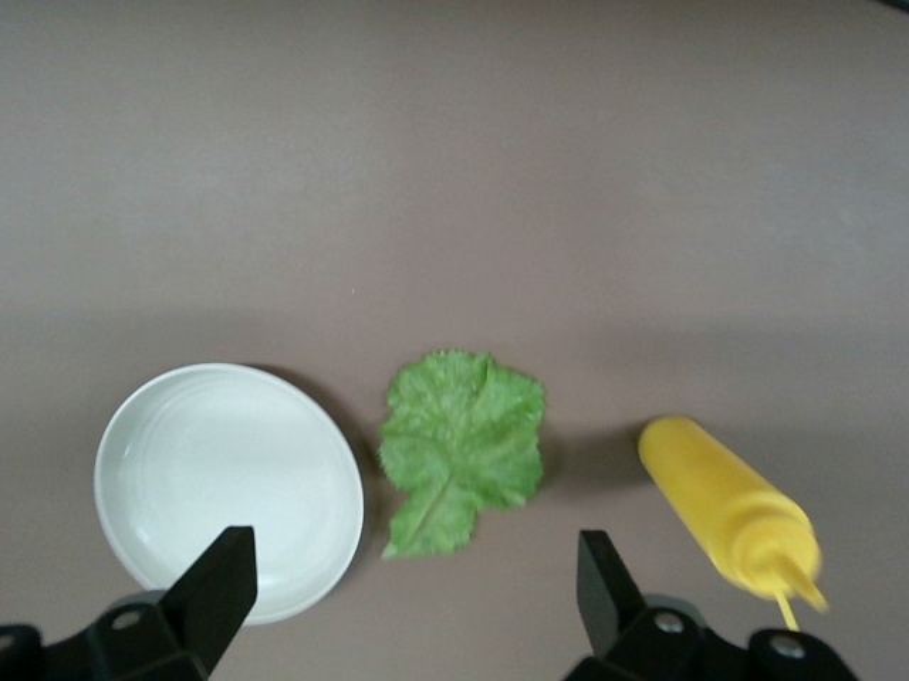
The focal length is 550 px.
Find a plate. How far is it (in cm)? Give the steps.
Position in the image: (213, 447)
Edge pixels: (102, 443), (360, 534)
Size in pixels = √((360 - 102)² + (534 - 443)²) = 274 px
True size ≈ 20.8 cm
Distance from the camera = focal length · true size / size in pixels = 550 · 20.8 / 274 = 41.8 cm
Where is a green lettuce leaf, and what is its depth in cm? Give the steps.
Position in the image: (459, 447)
Edge pixels: (461, 352), (461, 545)
Size in pixels = 545 - 352 = 193 px
True size ≈ 14.2 cm
Distance from the camera = focal length · true size / size in pixels = 550 · 14.2 / 193 = 40.5 cm
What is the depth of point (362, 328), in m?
0.400
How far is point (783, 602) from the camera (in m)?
0.252
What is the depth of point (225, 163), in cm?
38.8
